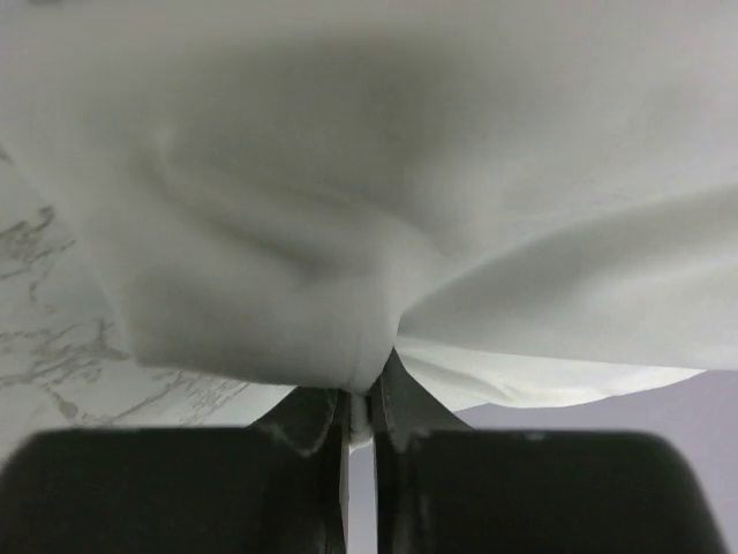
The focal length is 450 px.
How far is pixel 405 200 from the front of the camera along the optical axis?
0.295ft

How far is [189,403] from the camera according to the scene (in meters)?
0.130

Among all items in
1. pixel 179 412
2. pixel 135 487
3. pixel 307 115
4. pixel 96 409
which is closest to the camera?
pixel 135 487

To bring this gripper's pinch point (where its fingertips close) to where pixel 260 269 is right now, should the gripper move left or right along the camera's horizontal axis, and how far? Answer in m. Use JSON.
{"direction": "left", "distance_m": 0.018}

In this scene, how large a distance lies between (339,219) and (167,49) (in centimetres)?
4.0

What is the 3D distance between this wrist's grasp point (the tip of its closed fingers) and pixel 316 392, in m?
0.056

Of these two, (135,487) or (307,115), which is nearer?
(135,487)

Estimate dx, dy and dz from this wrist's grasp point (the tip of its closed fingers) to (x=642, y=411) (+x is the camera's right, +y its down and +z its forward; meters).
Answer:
(0.283, 0.115, 0.306)

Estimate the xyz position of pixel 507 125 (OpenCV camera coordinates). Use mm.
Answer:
(27, -29, 85)

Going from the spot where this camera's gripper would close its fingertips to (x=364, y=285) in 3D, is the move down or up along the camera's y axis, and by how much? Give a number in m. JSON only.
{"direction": "up", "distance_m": 0.019}

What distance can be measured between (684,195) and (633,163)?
0.078 ft

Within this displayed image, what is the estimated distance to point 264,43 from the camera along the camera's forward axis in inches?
2.36

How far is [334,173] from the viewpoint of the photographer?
8.0 centimetres

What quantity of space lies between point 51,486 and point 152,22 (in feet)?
0.162

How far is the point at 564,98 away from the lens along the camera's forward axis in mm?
85

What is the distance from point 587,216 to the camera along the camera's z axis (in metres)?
0.117

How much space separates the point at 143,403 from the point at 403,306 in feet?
0.227

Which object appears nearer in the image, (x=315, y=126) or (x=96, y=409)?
(x=315, y=126)

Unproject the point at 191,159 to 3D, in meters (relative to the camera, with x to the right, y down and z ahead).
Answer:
(-0.026, -0.018, 0.068)

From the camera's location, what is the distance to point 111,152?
0.061 metres

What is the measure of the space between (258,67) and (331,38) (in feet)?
0.036

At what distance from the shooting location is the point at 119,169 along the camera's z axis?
0.206 ft

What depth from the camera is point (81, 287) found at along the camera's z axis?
0.074 metres

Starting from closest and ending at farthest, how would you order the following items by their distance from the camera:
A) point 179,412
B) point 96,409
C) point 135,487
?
1. point 135,487
2. point 96,409
3. point 179,412

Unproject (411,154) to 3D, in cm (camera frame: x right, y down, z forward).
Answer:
(0.8, -2.3, 8.2)

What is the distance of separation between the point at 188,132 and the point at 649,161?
101 mm

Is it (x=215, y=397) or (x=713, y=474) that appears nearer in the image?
(x=713, y=474)
